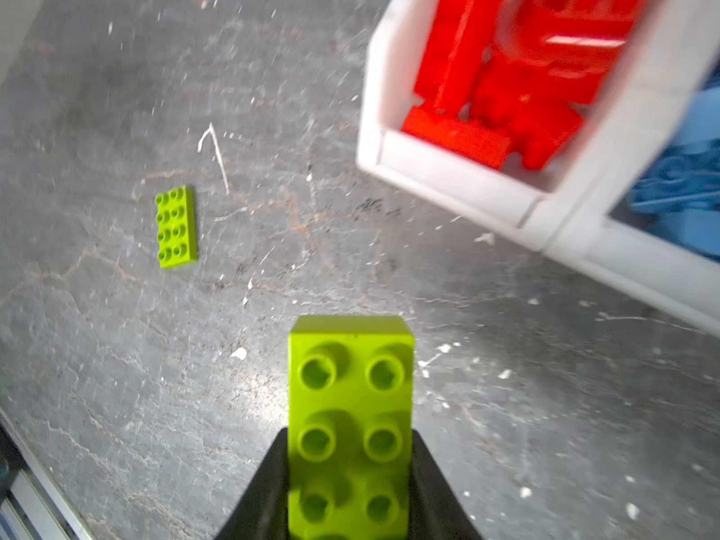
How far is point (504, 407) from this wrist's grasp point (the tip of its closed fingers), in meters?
0.133

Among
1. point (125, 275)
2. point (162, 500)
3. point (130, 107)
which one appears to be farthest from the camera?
point (130, 107)

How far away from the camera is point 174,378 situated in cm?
24.7

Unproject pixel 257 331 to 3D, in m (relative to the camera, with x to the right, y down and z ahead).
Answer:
(-0.081, 0.045, 0.234)

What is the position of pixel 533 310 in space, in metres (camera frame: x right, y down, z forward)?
(0.106, 0.023, 0.190)

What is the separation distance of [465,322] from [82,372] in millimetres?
342

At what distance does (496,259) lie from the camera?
199 mm

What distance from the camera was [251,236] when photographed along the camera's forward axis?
0.246m

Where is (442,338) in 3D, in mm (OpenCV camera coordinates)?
(53, 42, 200)

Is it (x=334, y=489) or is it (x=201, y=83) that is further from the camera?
(x=201, y=83)

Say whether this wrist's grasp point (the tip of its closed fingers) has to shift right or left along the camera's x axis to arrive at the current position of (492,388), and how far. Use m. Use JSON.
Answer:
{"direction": "right", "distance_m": 0.086}

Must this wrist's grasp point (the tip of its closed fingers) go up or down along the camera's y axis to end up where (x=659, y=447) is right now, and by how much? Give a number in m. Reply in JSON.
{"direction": "down", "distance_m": 0.038}

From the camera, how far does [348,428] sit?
7.7 cm

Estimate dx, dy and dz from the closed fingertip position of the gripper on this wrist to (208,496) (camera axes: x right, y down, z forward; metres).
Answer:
(-0.111, 0.111, 0.132)

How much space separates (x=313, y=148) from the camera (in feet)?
0.797

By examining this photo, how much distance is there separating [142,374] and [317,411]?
0.258 meters

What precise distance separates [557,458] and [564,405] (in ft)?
0.091

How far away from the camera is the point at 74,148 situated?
0.319 m

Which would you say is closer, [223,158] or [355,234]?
[355,234]

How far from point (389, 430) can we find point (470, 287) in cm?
14.2

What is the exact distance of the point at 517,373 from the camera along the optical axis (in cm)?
18.7

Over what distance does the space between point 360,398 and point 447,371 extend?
5.36 inches

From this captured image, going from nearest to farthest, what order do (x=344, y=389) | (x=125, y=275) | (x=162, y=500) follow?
(x=344, y=389)
(x=162, y=500)
(x=125, y=275)

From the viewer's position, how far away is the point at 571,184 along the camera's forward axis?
5.51 inches

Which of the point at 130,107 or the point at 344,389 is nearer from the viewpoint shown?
the point at 344,389

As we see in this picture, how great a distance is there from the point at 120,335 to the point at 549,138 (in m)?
0.358

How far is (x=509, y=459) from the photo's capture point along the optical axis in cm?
18.2
